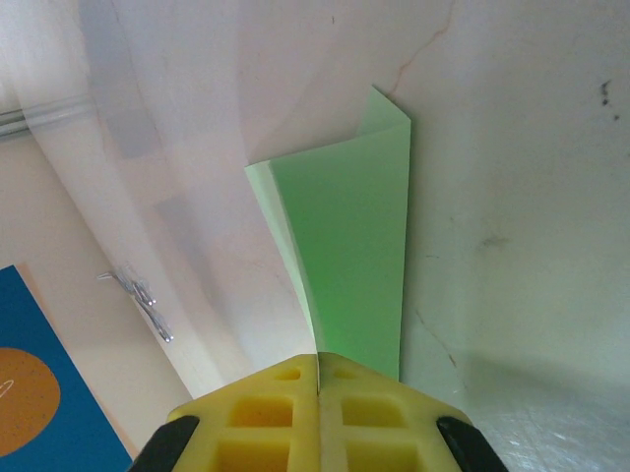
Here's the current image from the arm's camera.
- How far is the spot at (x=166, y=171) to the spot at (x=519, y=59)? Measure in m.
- Approx. 0.207 m
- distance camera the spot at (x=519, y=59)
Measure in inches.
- Approx. 2.6 in
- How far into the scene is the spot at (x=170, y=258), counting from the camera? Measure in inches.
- Approx. 12.7 in
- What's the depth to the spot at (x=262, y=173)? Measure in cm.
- Approx. 14.9 cm
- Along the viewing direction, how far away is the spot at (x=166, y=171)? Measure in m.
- Approx. 0.232 m
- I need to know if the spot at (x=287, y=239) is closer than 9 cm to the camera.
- No
